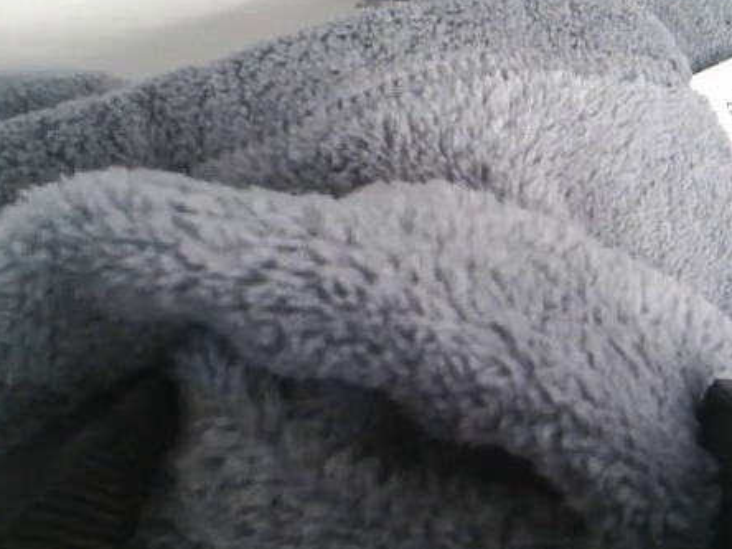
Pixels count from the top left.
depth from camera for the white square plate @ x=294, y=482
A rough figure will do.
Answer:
I don't see any white square plate in this image.
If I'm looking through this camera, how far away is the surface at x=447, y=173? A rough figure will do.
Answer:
5 in
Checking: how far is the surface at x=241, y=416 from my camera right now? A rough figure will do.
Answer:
4 in
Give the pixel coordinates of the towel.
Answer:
x=445, y=266
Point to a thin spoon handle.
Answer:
I can't tell, because I don't see any thin spoon handle.
